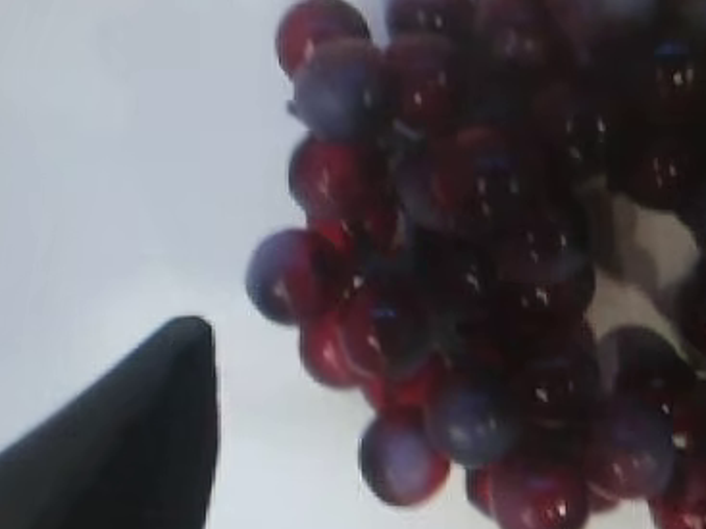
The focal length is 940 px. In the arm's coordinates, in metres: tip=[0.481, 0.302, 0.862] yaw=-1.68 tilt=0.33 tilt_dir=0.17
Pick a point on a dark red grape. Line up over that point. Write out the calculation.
Dark red grape: at (562, 237)
Where the gripper would land: (488, 288)
Offset right in the picture: about 0.014 m
Offset up in the picture: about 0.011 m
Picture right, in the arm's axes = (cos(yaw), sin(yaw)) = (cos(-1.68), sin(-1.68)) = (-0.109, -0.994)
Picture up, in the arm's axes = (-sin(yaw), cos(yaw)) = (0.994, -0.109)
Move = offset right * picture right + offset up * picture up = 0.014 * (-0.109, -0.994) + 0.011 * (0.994, -0.109) = (0.009, -0.015) m
Target = tip + move = (0.481, 0.302) + (0.009, -0.015) = (0.490, 0.287) m
Length of the move = sqrt(0.009^2 + (-0.015)^2) = 0.017 m
Lined up before moving (within 0.02 m)? 0.017 < 0.02, so yes
